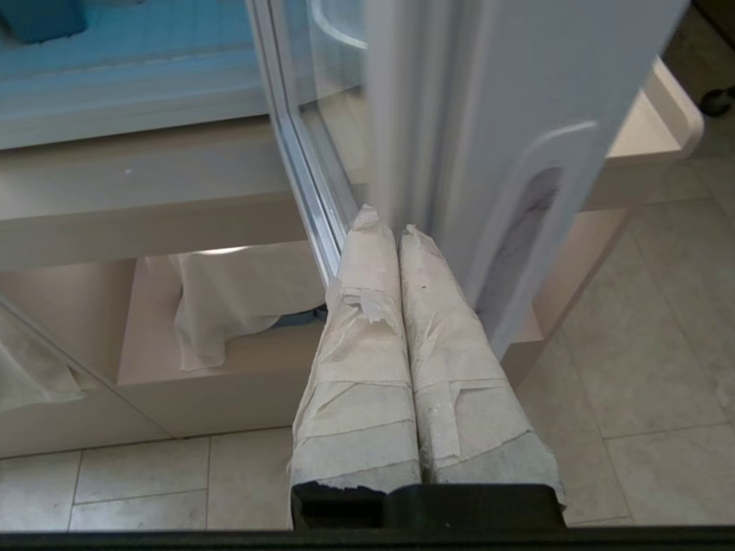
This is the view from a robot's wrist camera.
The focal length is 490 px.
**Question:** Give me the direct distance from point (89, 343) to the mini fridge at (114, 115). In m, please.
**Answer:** 0.483

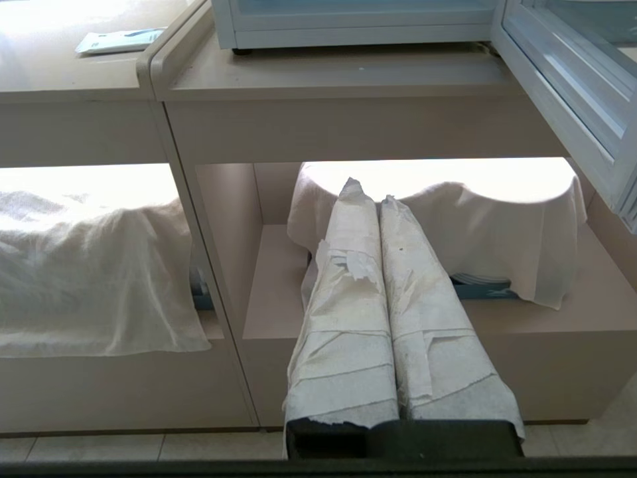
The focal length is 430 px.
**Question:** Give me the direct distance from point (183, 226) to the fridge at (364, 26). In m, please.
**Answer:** 0.478

